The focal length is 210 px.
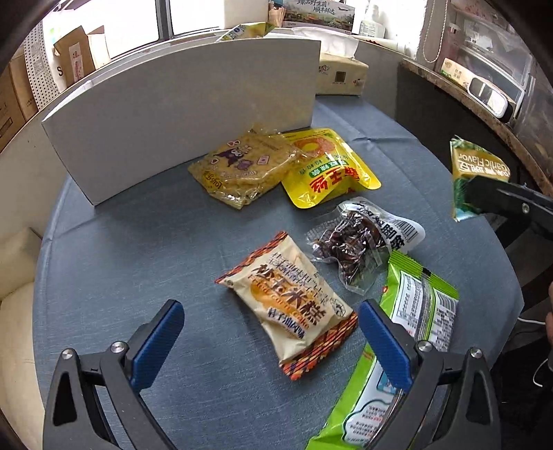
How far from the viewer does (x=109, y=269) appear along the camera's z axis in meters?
0.137

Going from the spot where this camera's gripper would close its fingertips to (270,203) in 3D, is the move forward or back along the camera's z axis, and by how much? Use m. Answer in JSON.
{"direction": "forward", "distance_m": 0.043}

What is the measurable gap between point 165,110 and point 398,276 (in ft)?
0.764

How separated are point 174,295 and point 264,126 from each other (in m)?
0.196

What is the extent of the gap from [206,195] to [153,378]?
0.149m

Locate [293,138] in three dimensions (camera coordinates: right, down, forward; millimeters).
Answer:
(24, -115, 220)

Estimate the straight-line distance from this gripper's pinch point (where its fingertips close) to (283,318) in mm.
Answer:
25

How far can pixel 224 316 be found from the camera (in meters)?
0.126

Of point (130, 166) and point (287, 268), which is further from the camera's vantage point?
point (130, 166)

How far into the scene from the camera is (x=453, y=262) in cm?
14.7

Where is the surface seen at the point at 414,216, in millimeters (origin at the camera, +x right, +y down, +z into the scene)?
(138, -23, 172)

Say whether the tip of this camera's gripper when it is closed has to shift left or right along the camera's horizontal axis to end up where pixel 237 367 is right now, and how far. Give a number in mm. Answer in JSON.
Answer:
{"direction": "left", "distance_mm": 21}

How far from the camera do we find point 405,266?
0.137 metres

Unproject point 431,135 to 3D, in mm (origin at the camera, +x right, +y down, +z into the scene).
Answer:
(734, -482, 686)

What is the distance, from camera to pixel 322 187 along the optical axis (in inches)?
6.49

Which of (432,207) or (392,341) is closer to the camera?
(392,341)

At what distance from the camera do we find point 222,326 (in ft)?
0.401

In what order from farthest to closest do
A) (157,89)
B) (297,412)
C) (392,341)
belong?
1. (157,89)
2. (297,412)
3. (392,341)

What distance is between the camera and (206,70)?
0.134m

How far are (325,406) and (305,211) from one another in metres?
0.144

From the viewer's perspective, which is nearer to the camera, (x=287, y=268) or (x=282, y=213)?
(x=287, y=268)

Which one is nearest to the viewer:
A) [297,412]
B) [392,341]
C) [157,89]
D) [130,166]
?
[392,341]

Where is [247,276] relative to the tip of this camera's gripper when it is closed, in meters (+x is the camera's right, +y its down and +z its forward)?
(-0.014, -0.014, -0.010)

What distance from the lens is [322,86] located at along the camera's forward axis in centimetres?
30.3

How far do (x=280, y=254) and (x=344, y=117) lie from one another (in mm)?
262

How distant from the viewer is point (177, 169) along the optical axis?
0.648 feet

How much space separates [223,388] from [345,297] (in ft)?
0.324
